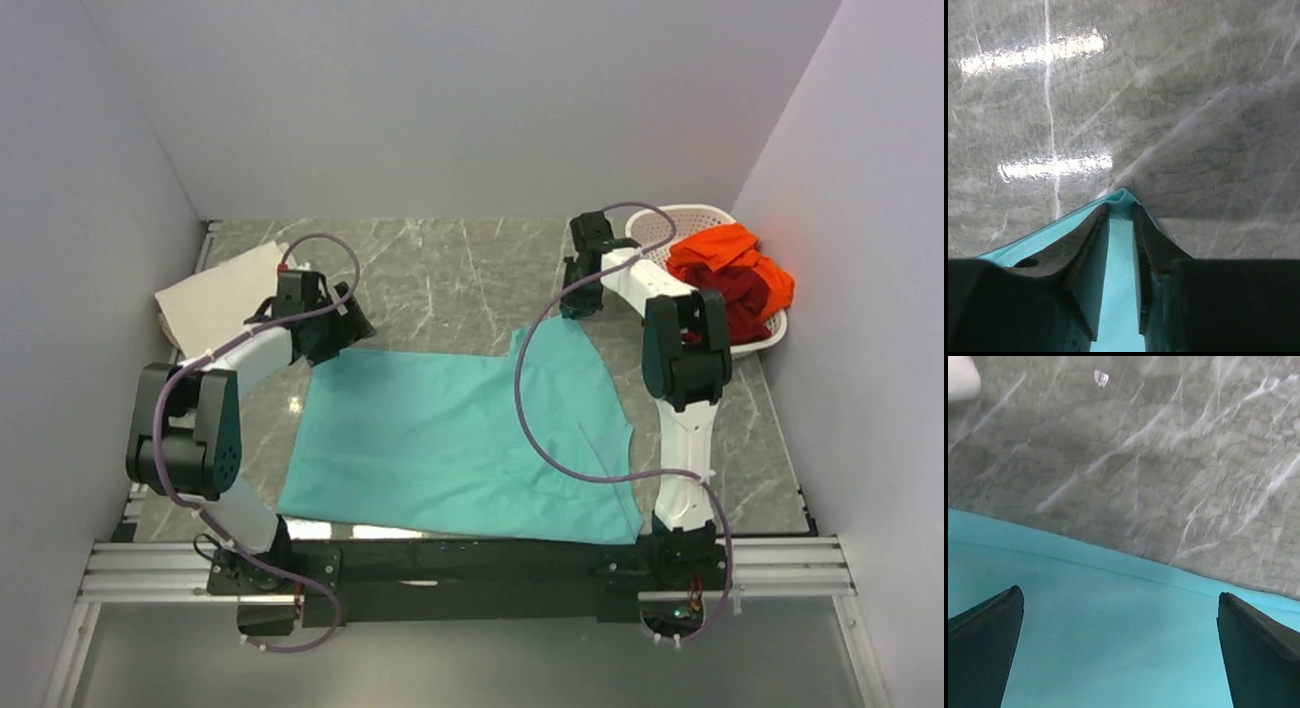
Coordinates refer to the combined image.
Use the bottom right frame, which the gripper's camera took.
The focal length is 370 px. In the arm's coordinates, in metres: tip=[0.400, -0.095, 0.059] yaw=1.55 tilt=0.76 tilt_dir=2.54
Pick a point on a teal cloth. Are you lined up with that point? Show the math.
Teal cloth: pixel (1117, 686)
Going straight down, the gripper lands at: (1081, 569)
Offset right in the picture ≈ 0.022 m
Offset up in the picture ≈ -0.078 m
Picture right, in the arm's axes = (cos(yaw), sin(yaw)) = (cos(1.55), sin(1.55)) = (0.021, 1.000)
Picture up, in the arm's axes = (-sin(yaw), cos(yaw)) = (-1.000, 0.021)
Move = offset right * picture right + offset up * picture up = 0.022 * (0.021, 1.000) + (-0.078) * (-1.000, 0.021) = (0.078, 0.020) m
Target = tip + move = (0.400, -0.095) + (0.078, 0.020) = (0.478, -0.075) m
Length of the move = sqrt(0.078^2 + 0.020^2) = 0.081 m
Lined up (within 0.02 m)? 0.081 >= 0.02, so no
